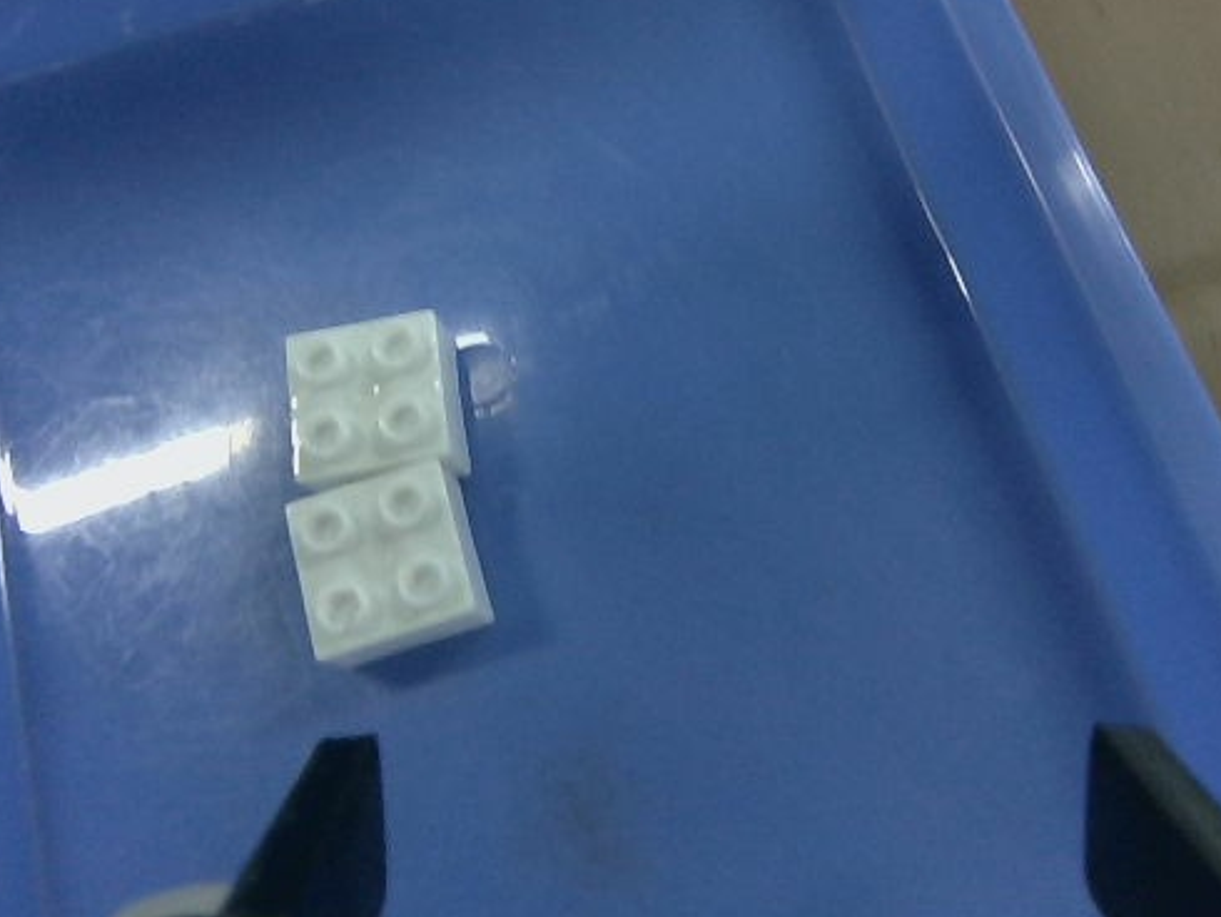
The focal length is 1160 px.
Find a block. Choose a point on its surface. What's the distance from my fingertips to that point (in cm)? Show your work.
Where the fingertips would meet: pixel (728, 758), depth ~ 16.0 cm
Block: pixel (384, 559), depth ~ 22.6 cm
Ahead = object depth - fingertip depth = 22.6 - 16.0 = 6.6 cm
Right of the fingertips ~ -6.2 cm
Down from the fingertips ~ -1.5 cm
Total distance = sqrt(ahead**2 + right**2 + down**2) = sqrt(6.6**2 + (-6.2)**2 + (-1.5)**2) = 9.2 cm
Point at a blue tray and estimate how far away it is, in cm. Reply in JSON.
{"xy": [624, 61], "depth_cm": 28.4}
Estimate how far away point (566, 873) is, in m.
0.222
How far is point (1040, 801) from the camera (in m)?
0.221
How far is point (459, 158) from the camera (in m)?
0.278
